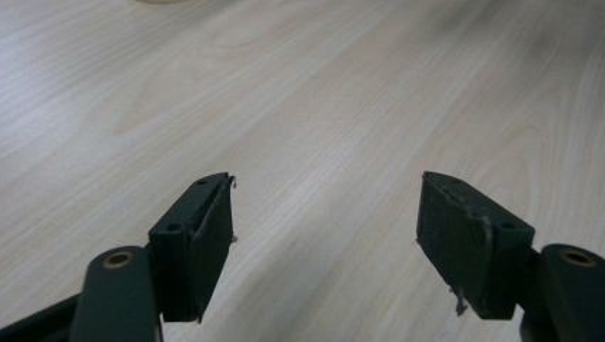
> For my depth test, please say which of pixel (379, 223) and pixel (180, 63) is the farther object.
pixel (180, 63)
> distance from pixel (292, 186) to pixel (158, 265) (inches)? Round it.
4
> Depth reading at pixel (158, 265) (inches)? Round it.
3
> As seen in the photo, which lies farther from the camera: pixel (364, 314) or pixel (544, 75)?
pixel (544, 75)
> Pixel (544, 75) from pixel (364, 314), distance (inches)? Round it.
8
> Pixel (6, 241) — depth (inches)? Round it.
5
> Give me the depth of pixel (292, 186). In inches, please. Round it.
6
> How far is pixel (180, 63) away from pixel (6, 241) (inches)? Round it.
5
